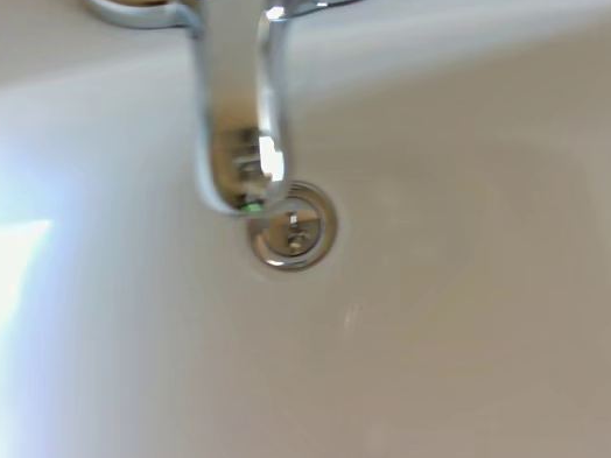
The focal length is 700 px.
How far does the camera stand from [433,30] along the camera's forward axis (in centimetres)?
30.3

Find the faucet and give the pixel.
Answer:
(237,96)

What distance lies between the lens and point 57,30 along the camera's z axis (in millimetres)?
293

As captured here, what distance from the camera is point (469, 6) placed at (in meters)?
0.301

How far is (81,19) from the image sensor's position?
293mm

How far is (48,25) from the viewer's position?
29.3 centimetres

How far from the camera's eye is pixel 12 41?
293 millimetres

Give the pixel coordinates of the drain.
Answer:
(290, 227)
